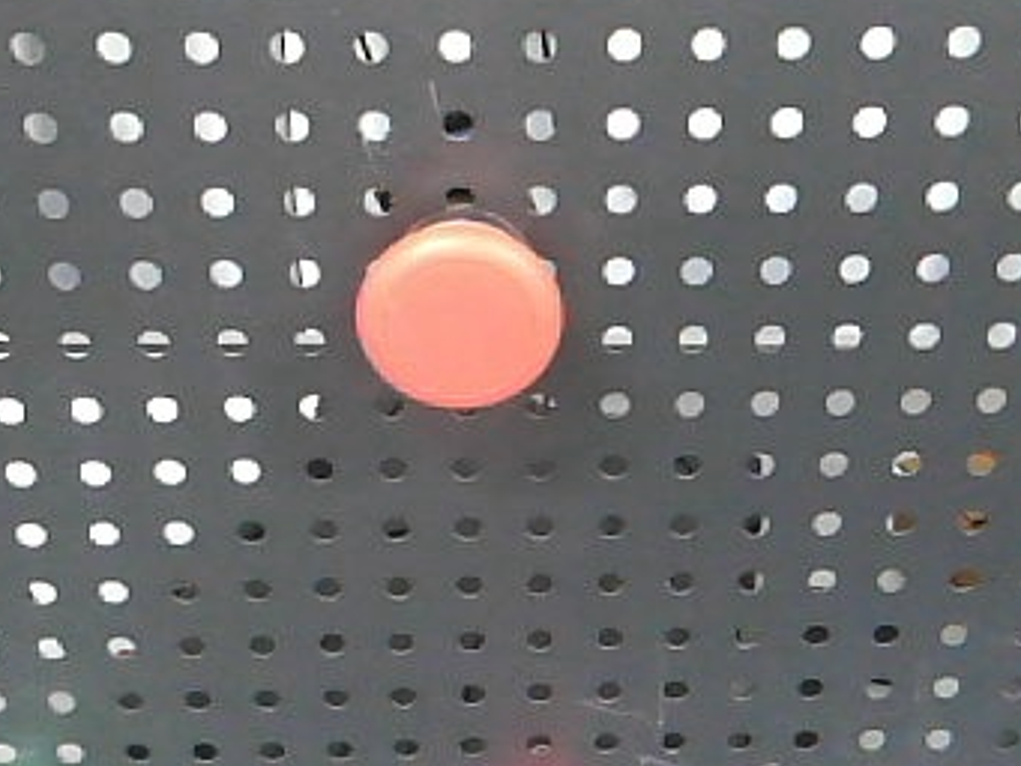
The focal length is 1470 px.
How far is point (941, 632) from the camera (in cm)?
34.0
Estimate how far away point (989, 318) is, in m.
0.302
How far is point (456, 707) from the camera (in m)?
0.346
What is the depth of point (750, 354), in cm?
30.3
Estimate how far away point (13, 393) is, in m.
0.306
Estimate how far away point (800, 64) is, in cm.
27.6
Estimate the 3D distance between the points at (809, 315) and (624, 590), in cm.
7.9
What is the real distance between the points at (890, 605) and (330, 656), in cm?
12.9
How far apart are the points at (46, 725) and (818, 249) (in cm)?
21.2
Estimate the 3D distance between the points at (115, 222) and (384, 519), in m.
0.087
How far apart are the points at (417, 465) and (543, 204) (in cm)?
6.6
